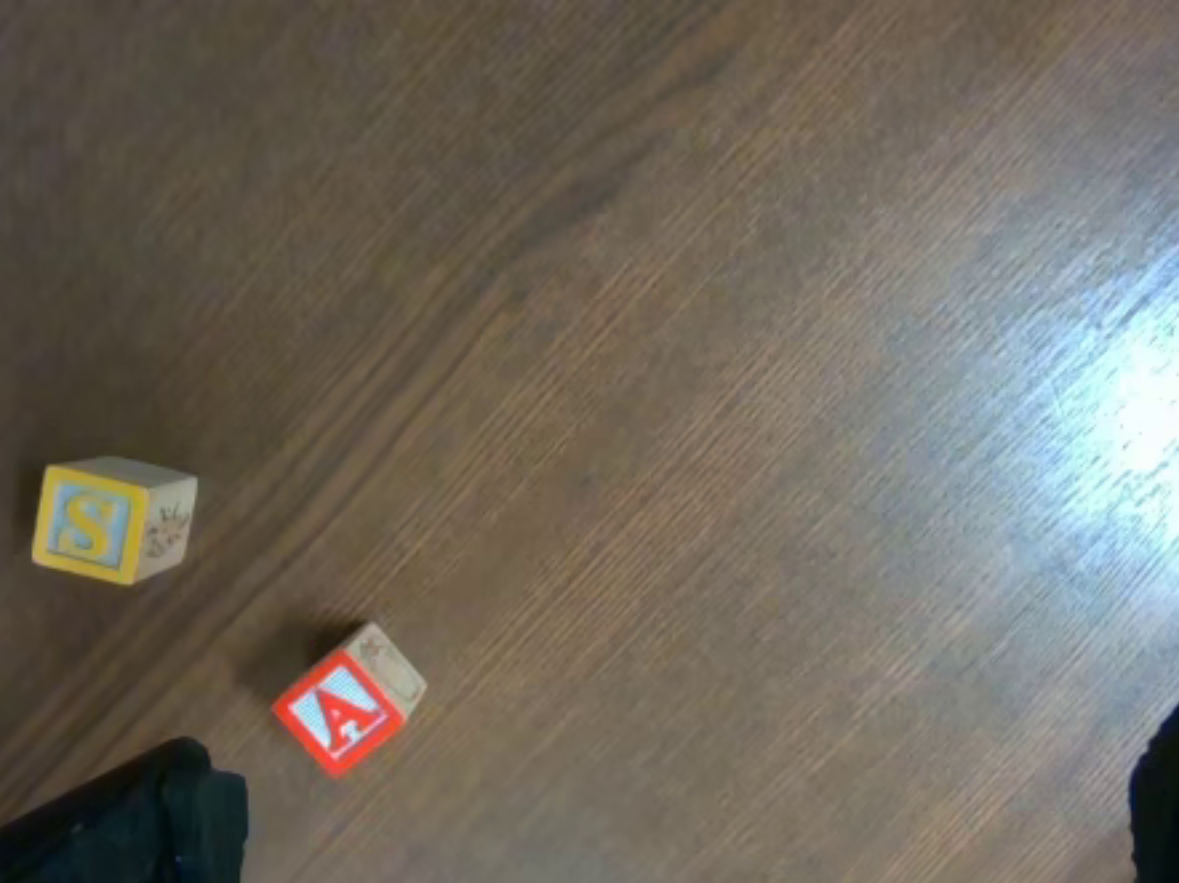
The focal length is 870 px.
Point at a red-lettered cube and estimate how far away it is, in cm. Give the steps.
Pixel: (345, 708)
Edge pixels: (320, 662), (386, 739)
Size in pixels = √((386 − 320)² + (739 − 662)²) = 101 px
True size ≈ 3.1 cm
Distance = focal length × true size / size in pixels = 870 × 3.1 / 101 = 26.7 cm
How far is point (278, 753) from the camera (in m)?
0.295
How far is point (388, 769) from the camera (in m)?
0.297
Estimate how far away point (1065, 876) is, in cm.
30.9
